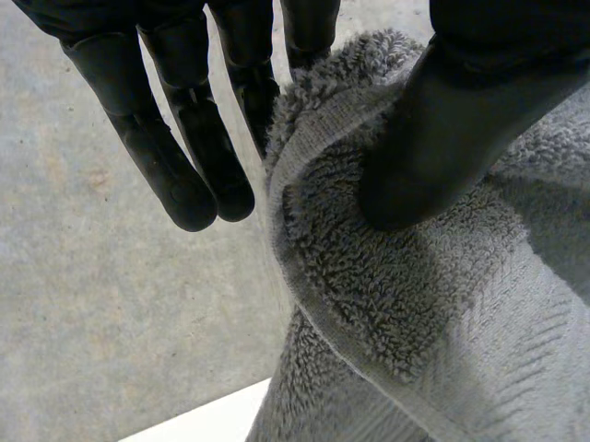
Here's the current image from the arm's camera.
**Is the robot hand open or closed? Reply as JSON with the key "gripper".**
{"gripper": "open"}

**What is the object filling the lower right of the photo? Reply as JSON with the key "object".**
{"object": "grey towel"}

**What distance separates the surface at [247, 371] from the camera? A rough figure will do. Say it as you would aloud.**
Sixty-four centimetres.

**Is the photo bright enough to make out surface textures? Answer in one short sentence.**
Yes, the scene is lit well enough to see surface textures, though the picture is a little soft.

**Tell me the distance from the viewpoint to the point at [93, 305]. A rough figure will do. Say it as you would aloud.**
Fifty-six centimetres.

**Checking: how far is the point at [93, 305] from the surface at [100, 155]? A rough figure will do. Say it as you would aloud.**
Twenty-four centimetres.

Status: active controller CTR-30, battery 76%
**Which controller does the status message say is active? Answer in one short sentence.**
The active controller is CTR-30.

